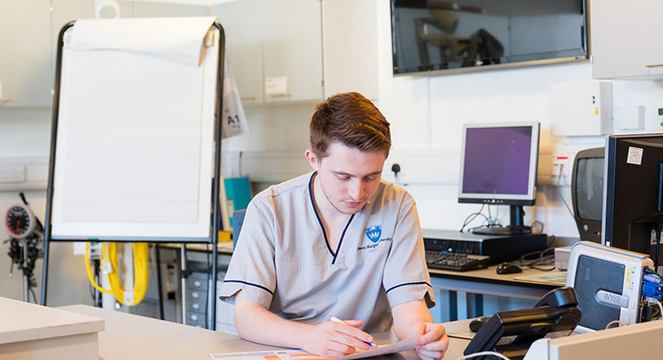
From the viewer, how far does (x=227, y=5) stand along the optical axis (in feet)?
13.2

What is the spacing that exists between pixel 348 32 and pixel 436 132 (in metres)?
0.67

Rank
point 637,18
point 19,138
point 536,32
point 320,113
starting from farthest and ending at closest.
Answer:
point 19,138
point 536,32
point 637,18
point 320,113

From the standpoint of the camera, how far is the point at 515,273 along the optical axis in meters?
2.70

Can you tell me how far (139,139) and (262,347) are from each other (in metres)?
1.58

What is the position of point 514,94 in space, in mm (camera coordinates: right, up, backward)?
(808, 377, -3270)

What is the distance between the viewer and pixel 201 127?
300cm

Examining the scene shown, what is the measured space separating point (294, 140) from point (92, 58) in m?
1.30

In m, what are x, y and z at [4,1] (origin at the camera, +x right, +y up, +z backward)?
(-1.55, 0.85, -3.50)

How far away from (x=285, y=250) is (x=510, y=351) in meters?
0.66

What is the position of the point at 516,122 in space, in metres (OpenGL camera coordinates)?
(0.76, 0.24, -3.03)

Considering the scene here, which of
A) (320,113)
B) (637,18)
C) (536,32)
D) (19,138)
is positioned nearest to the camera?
(320,113)

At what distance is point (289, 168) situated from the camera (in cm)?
405

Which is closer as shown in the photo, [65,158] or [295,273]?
[295,273]

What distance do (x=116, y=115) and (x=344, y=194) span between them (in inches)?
64.5

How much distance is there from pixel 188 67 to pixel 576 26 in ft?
5.17

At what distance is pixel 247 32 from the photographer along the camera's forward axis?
12.9 ft

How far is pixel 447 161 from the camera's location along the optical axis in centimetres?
345

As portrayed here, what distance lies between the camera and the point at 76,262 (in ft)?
12.8

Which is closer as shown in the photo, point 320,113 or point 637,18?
point 320,113

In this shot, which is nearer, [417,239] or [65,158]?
[417,239]

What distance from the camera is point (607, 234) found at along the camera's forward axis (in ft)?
5.70

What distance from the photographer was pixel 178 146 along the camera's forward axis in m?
3.00
